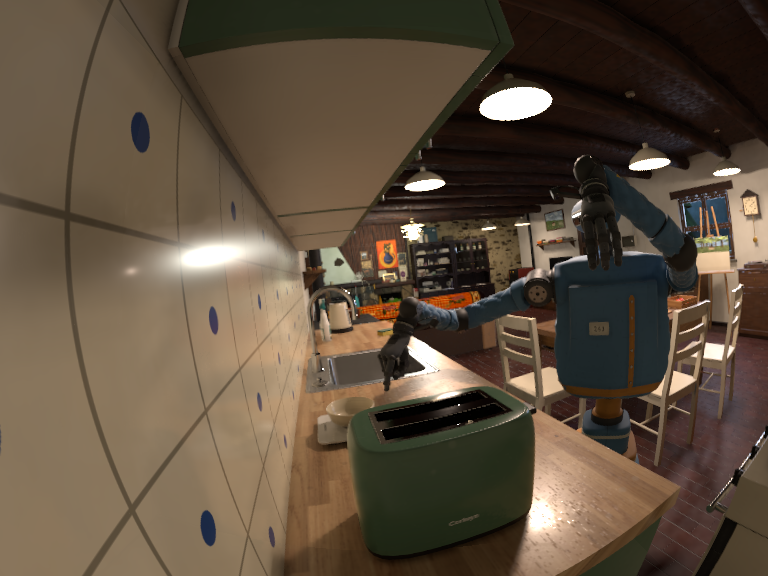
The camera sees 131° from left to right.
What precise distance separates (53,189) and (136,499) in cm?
16.0

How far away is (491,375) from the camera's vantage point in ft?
11.78

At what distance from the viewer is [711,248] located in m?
2.89

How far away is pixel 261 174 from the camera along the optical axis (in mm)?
592

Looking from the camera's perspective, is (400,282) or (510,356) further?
(400,282)

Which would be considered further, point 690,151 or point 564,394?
point 690,151

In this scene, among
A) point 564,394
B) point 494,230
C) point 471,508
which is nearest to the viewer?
point 471,508

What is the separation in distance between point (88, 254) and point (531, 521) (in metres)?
0.59

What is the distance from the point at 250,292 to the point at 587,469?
2.259 feet

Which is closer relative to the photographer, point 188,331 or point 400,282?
point 188,331

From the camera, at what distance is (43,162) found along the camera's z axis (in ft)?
0.27

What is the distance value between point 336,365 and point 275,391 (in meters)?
1.00

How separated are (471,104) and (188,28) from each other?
9.006 feet

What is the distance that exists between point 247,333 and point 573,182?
18.818ft

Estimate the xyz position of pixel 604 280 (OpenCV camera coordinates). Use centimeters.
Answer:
(66.8, -2.3, 86.2)

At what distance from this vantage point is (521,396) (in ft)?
6.53

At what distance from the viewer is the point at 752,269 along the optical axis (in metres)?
2.34

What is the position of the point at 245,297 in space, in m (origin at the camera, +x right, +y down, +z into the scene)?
(-0.221, 0.015, 0.502)

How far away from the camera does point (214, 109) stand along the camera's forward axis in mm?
320

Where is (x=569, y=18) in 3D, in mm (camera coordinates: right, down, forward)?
(886, -1287, 1053)

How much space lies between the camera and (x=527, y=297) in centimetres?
102.9

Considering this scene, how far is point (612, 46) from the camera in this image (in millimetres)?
1403

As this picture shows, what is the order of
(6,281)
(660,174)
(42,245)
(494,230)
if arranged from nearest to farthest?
(6,281), (42,245), (660,174), (494,230)
